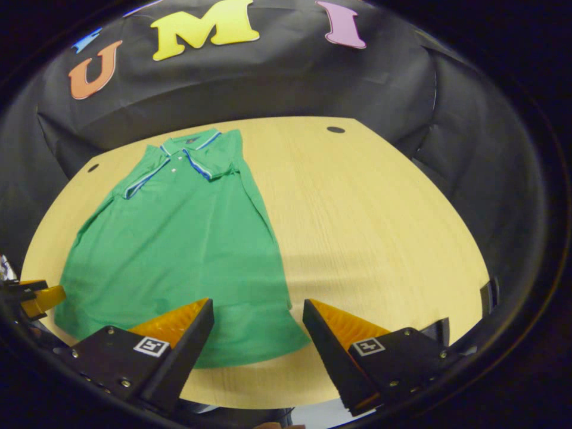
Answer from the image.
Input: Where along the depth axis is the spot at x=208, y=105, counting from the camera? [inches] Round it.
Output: 20 inches
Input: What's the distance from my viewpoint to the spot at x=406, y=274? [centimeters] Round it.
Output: 21 centimeters
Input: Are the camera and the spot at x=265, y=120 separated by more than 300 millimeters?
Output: Yes
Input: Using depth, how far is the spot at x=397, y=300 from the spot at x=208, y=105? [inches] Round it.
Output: 29 inches
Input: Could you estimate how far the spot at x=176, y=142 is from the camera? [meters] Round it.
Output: 0.46 meters
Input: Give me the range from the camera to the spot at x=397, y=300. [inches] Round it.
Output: 7 inches
